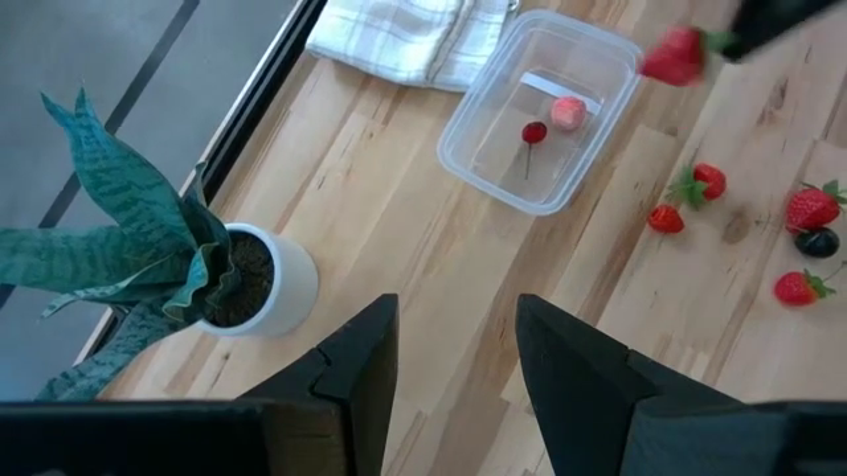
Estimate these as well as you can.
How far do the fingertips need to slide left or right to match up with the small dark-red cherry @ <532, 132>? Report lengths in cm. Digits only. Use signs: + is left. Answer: -8.8
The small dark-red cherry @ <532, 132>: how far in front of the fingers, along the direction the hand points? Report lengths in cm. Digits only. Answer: 31.4
